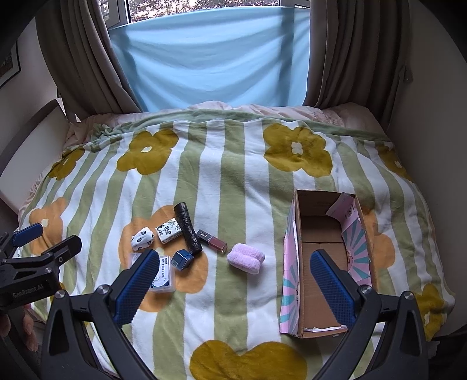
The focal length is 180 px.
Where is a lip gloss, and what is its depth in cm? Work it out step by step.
Pixel: (213, 242)
Edge pixels: (196, 232), (226, 249)
Apparent span = sqrt((226 - 196)^2 + (249 - 232)^2) = 34 px
Actual span: about 8.9 cm
Distance from the camera = focal length * actual span / apparent span = 180 * 8.9 / 34 = 47.1 cm
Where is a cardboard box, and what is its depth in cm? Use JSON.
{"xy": [321, 219], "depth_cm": 45.1}
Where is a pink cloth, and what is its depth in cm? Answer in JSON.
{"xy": [245, 257], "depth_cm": 37.5}
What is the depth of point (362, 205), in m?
0.443
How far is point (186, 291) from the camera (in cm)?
36.7
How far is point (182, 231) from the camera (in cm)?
44.9
